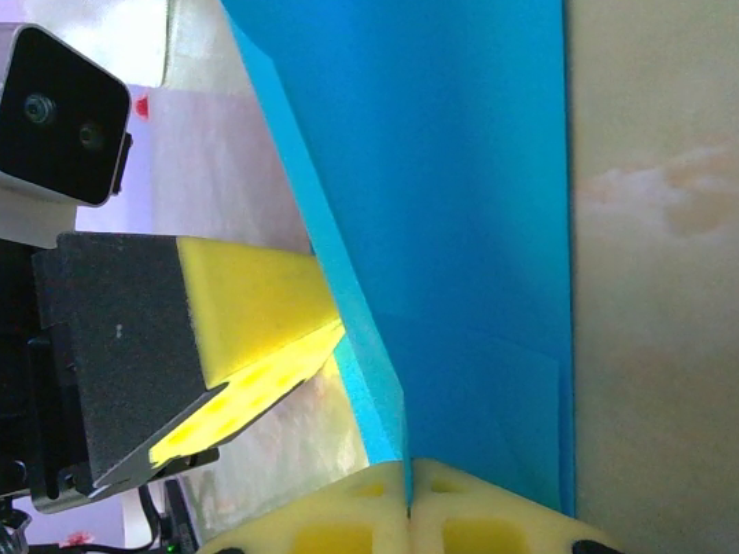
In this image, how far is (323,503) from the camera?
2.96 inches

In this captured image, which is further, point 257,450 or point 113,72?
point 113,72

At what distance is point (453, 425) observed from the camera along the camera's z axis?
90 mm

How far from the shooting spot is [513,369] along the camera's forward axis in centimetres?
8.3

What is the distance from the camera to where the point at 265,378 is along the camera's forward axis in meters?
0.133

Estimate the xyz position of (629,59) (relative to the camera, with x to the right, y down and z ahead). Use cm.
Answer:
(3.2, -2.7, 6.4)

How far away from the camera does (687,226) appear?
5.9 centimetres

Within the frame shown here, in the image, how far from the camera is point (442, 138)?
0.286ft

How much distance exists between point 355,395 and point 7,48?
129mm

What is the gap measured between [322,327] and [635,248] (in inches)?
3.08

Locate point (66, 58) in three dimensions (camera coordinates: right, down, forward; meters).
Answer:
(-0.088, -0.064, 0.159)

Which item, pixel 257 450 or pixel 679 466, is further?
pixel 257 450

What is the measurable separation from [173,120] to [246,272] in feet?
1.049

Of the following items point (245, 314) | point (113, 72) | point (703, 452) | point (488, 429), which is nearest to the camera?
point (703, 452)

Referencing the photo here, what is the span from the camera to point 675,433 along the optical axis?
61 mm

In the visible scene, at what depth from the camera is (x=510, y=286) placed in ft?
0.267

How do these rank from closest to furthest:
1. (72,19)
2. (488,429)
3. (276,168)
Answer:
(488,429)
(276,168)
(72,19)

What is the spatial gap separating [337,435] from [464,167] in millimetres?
96

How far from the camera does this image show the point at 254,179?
0.701 feet

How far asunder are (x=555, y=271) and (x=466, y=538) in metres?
0.039

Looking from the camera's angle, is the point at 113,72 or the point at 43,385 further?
the point at 113,72

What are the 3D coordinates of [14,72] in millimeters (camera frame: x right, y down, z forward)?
(-94, -54, 146)

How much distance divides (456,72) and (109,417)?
100 mm
